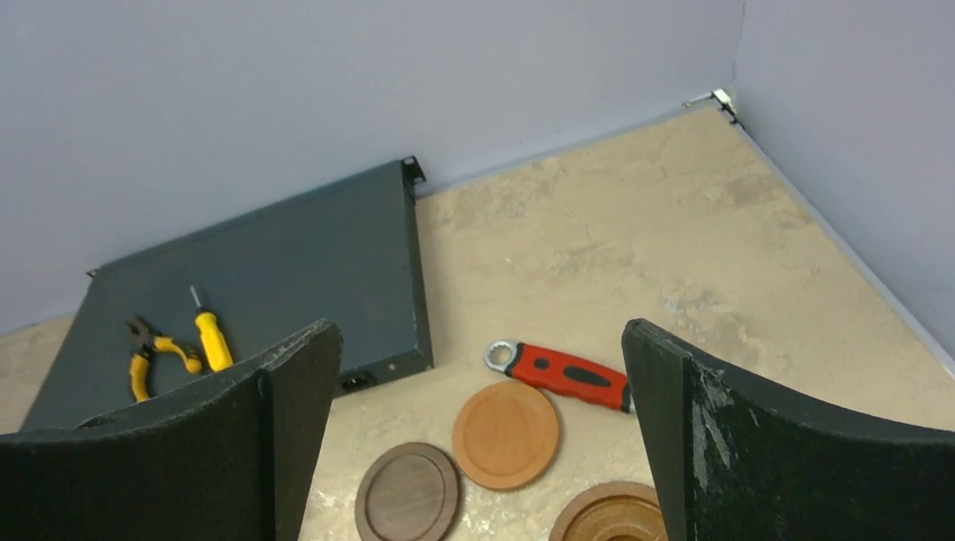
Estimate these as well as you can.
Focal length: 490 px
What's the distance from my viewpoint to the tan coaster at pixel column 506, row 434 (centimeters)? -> 39.9cm
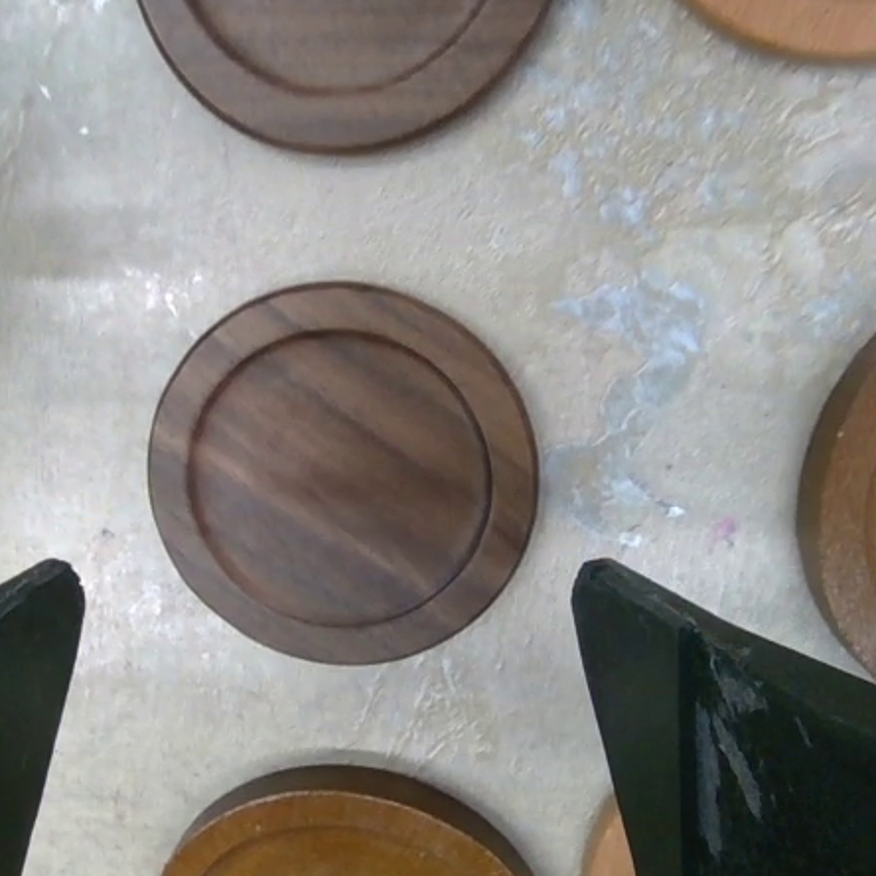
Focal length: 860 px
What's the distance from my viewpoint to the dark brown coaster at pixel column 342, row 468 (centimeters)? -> 19.5cm
